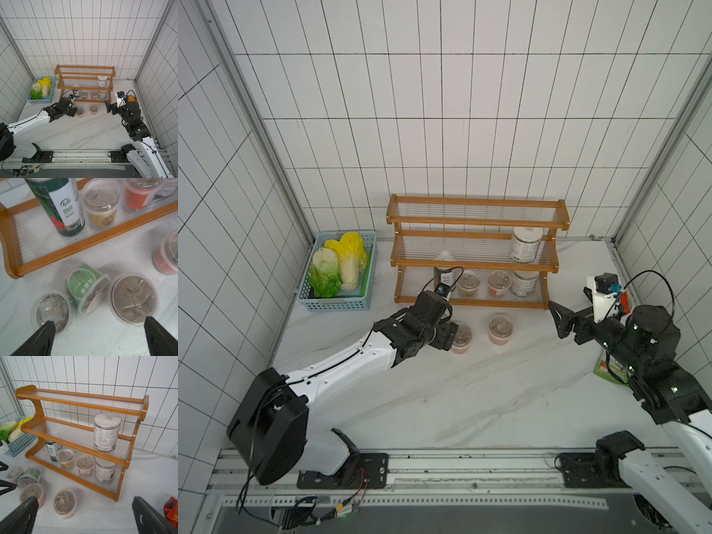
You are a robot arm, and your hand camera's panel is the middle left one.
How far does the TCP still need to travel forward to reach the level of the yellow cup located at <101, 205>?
0.144 metres
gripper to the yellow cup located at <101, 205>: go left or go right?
right
